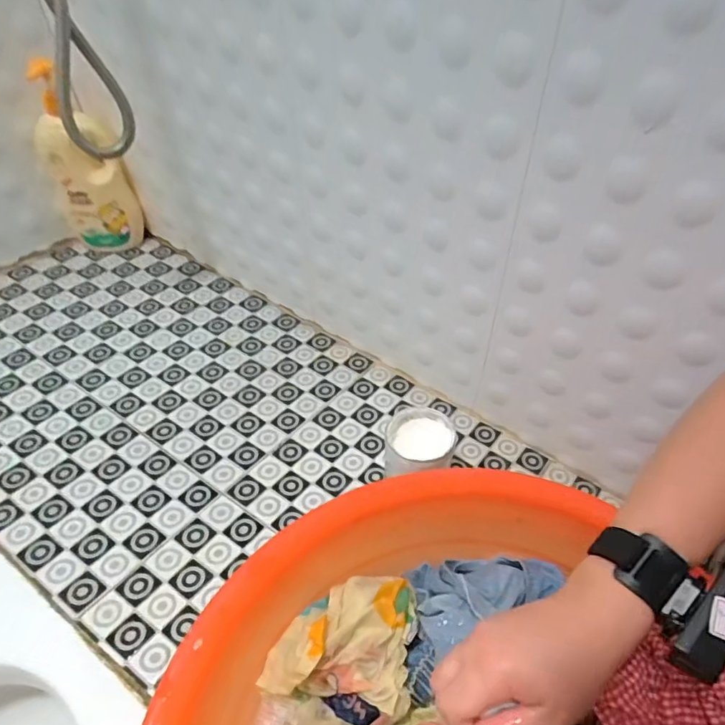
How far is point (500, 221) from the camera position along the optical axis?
0.53 meters

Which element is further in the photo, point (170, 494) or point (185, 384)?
point (185, 384)

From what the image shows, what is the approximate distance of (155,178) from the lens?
0.89m

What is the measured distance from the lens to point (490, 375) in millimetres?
647

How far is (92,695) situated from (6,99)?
0.78m

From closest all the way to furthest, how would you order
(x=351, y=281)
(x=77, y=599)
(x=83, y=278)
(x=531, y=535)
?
(x=531, y=535), (x=77, y=599), (x=351, y=281), (x=83, y=278)

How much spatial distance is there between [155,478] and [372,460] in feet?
0.85

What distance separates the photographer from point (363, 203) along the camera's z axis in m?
0.64

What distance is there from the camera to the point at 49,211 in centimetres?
93.7

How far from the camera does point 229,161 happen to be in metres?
0.75

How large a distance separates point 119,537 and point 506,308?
49.8cm

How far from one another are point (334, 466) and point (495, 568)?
0.26 m

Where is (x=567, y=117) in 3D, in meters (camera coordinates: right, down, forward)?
(0.166, -0.190, 0.428)

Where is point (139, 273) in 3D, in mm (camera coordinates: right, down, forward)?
(-350, -133, 930)

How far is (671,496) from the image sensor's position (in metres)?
0.29

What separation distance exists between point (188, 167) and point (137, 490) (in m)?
0.46

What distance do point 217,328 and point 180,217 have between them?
0.19m

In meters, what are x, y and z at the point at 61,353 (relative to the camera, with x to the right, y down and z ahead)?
(-0.416, -0.003, 0.809)

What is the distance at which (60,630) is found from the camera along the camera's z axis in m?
0.53

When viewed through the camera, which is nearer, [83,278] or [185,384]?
[185,384]

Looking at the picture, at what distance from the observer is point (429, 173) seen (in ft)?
1.82

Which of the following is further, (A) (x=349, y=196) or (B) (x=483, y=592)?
(A) (x=349, y=196)

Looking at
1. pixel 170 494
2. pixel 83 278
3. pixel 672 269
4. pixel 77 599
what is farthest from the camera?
pixel 83 278
